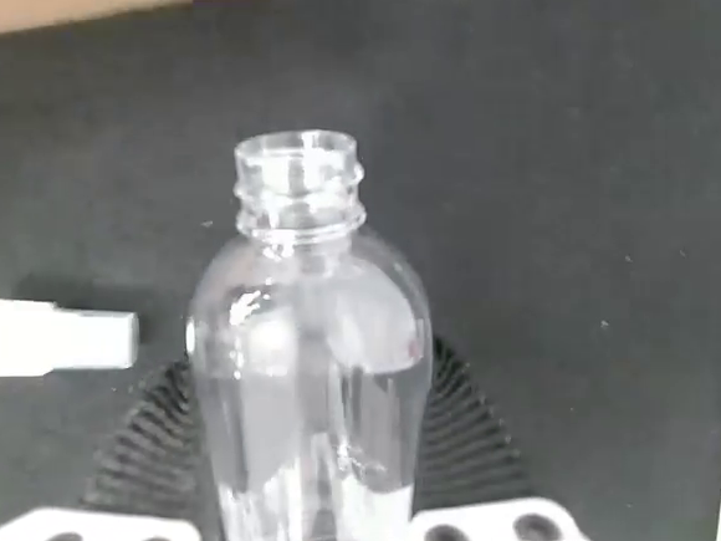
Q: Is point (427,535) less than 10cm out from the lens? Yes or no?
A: yes
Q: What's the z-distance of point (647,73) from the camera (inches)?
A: roughly 7in
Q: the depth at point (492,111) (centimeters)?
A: roughly 18cm
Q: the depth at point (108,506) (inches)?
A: roughly 3in
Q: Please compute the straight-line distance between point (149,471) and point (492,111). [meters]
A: roughly 0.14m
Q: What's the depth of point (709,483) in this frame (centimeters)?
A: roughly 23cm
